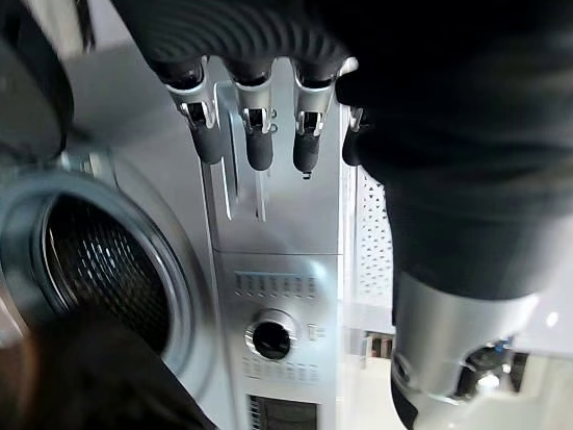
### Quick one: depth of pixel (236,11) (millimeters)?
Looks like 68 millimeters.

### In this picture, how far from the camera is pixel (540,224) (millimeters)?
Close to 62 millimeters.

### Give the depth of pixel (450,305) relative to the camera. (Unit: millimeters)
The depth is 76 millimeters.

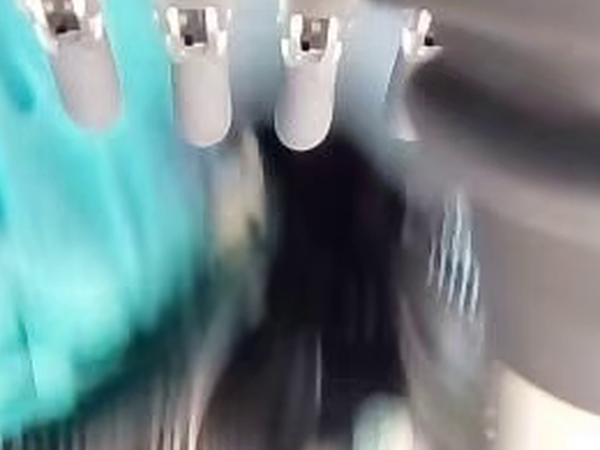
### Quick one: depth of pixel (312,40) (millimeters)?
Looks like 151 millimeters.

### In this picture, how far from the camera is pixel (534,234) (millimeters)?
Close to 57 millimeters.

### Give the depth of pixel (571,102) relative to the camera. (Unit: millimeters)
The depth is 49 millimeters.

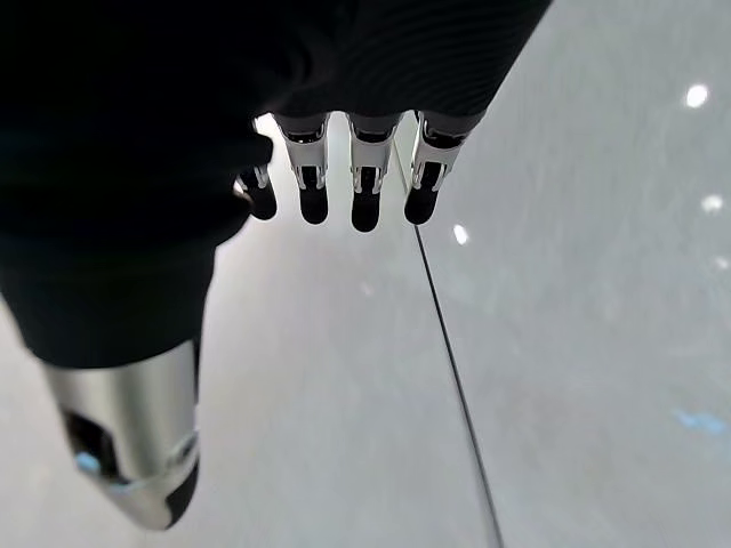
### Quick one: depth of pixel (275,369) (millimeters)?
Looks like 585 millimeters.

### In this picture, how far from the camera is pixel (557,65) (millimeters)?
Close to 560 millimeters.

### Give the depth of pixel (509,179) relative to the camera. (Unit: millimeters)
The depth is 562 millimeters.

